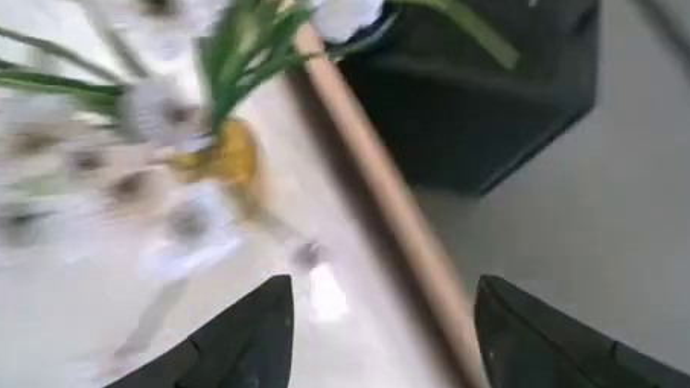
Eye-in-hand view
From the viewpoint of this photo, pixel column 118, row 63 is 45.4 centimetres away.
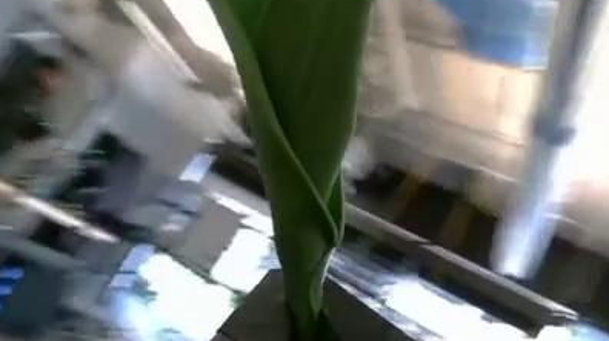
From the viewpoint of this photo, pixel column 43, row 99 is 325.0 centimetres away.
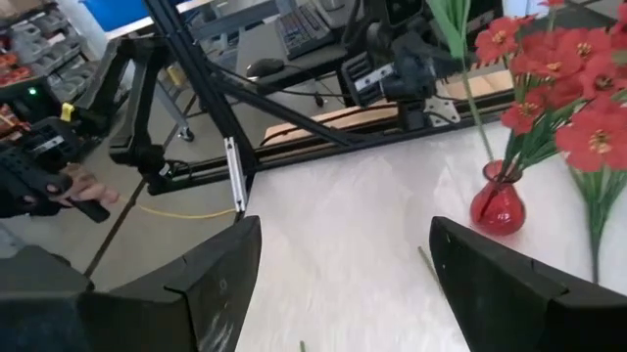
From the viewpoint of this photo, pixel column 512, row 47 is 26.1 centimetres away.
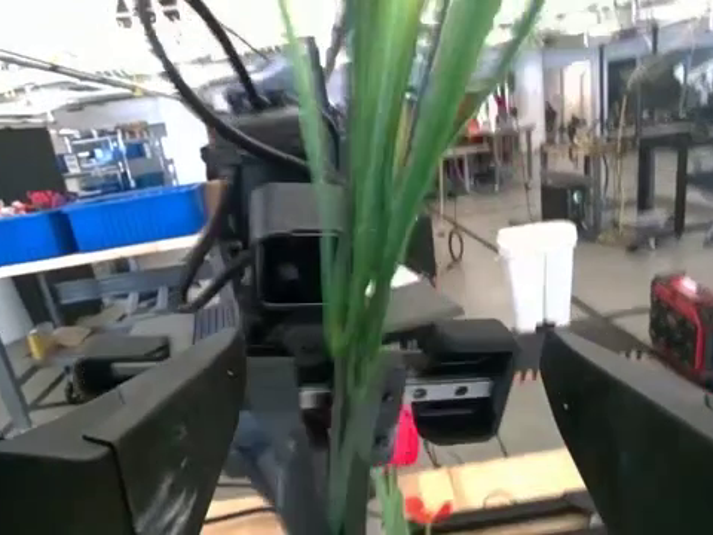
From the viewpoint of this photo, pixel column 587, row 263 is 391.8 centimetres away.
